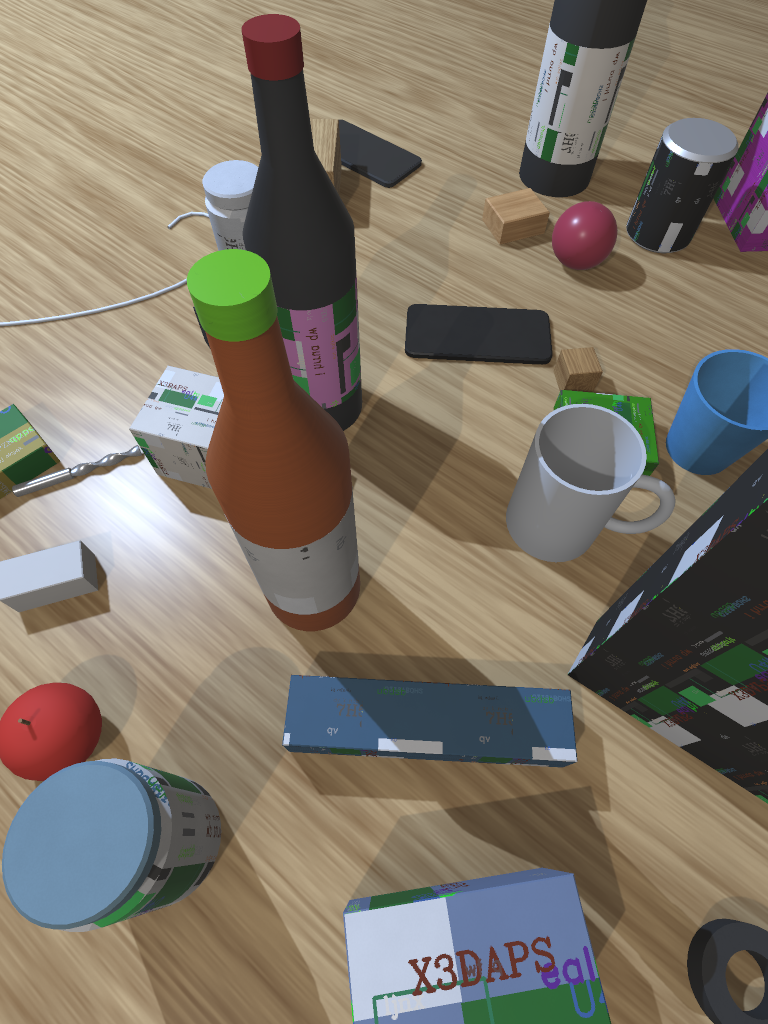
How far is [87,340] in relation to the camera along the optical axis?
607 mm

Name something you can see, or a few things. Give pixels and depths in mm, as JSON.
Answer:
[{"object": "mug", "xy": [584, 462], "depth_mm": 481}, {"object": "box", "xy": [430, 721], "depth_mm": 393}]

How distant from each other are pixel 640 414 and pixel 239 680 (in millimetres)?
406

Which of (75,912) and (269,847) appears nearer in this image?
(75,912)

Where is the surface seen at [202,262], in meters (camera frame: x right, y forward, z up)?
(-0.067, 0.218, 0.092)

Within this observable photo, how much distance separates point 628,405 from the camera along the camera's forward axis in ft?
1.748

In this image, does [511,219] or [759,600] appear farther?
[511,219]

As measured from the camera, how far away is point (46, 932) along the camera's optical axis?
0.368 meters

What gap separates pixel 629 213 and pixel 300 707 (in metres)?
0.673

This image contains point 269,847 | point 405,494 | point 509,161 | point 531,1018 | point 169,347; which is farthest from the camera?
point 509,161

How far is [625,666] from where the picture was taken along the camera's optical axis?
377 millimetres

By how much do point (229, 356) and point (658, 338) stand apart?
0.524 m

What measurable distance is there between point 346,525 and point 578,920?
0.244 metres

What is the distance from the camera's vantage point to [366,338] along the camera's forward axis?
1.998 ft

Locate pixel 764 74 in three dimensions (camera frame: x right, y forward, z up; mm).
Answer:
(551, 860, 634)

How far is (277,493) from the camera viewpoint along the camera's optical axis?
0.288 meters

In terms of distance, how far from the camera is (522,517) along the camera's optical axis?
18.32 inches

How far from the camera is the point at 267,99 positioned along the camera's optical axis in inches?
12.63
